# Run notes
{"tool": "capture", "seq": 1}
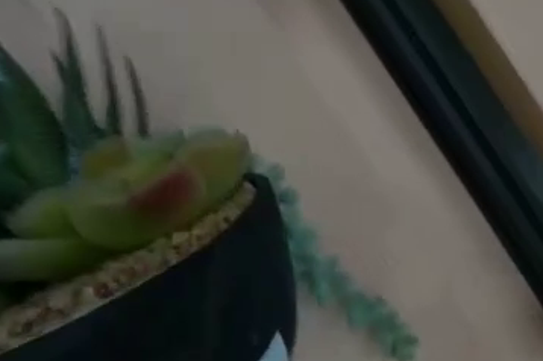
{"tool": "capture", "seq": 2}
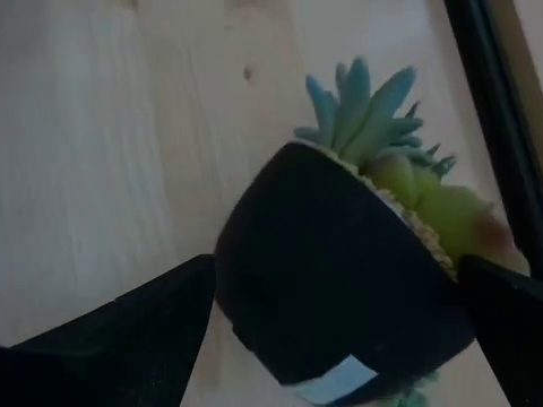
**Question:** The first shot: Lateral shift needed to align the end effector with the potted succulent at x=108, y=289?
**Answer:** Estimate: 49 mm to the left.

